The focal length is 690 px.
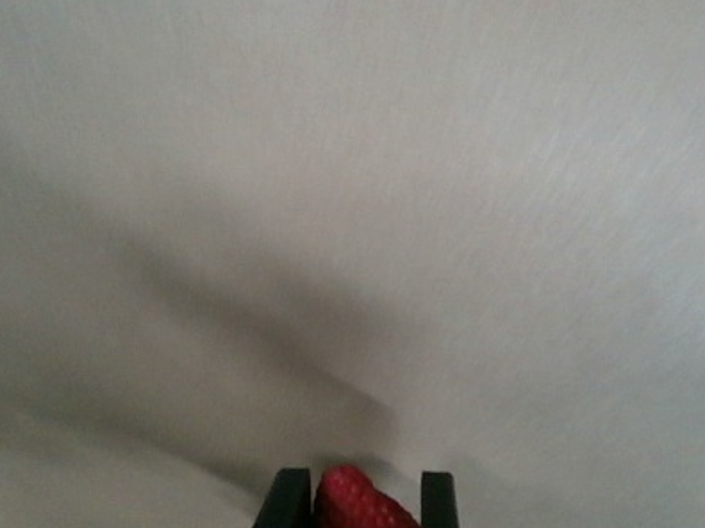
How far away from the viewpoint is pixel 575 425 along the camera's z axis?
0.175 meters

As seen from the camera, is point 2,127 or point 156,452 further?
point 156,452

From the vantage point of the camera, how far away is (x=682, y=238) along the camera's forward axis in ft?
0.531

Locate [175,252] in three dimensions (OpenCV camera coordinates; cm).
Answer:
(-3.9, -0.3, 15.9)

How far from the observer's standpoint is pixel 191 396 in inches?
6.63

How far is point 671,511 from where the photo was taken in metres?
0.184

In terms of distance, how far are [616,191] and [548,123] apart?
23 millimetres

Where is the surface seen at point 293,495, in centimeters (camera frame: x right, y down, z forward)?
(-1.2, 5.0, 14.8)

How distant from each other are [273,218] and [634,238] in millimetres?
85

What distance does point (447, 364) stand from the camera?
0.554ft

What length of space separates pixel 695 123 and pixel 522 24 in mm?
47

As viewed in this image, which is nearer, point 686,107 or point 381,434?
point 686,107

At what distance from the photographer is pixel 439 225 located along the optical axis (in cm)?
15.9

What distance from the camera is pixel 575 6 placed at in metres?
0.146

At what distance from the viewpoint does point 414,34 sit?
0.147 metres

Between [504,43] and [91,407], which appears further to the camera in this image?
[91,407]

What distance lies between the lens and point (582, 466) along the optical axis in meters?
0.179

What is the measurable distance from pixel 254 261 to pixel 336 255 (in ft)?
0.061

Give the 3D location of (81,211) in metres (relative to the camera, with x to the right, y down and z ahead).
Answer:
(-0.059, -0.011, 0.155)

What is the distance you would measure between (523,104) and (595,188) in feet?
0.086
